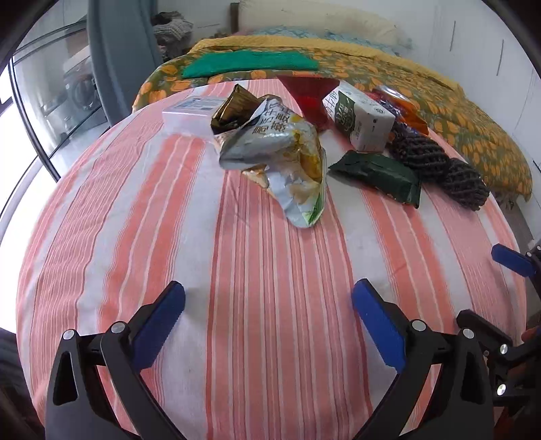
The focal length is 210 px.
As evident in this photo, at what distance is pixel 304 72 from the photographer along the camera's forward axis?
0.38 m

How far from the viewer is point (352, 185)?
0.17m

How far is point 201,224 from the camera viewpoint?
0.14 metres

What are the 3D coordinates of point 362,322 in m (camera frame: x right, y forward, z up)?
(0.053, 0.102, -0.055)

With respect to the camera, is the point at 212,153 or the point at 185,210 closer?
the point at 185,210

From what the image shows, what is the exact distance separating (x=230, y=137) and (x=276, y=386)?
14.1 cm

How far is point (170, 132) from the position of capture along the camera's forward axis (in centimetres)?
21.9

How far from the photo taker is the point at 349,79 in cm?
37.0

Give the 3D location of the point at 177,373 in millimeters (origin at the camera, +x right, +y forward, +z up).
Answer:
(-50, 83, -80)

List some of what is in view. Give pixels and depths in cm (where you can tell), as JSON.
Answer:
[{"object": "white carton", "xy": [358, 118], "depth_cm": 17.6}, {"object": "pink striped cloth", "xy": [203, 271], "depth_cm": 12.1}, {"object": "dark green packet", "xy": [375, 176], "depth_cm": 15.3}, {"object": "crumpled silver chip bag", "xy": [281, 152], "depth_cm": 12.3}, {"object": "clear plastic box", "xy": [189, 112]}]

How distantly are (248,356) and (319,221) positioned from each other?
0.323 feet

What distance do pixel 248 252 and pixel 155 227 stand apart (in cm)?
7.6

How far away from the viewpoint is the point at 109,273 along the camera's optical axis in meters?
0.12

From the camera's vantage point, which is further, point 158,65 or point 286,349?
point 158,65

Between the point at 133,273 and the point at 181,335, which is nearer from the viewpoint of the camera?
the point at 181,335

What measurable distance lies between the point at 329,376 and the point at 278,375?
2.7cm

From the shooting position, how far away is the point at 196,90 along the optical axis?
0.32 metres

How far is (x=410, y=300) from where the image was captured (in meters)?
0.11
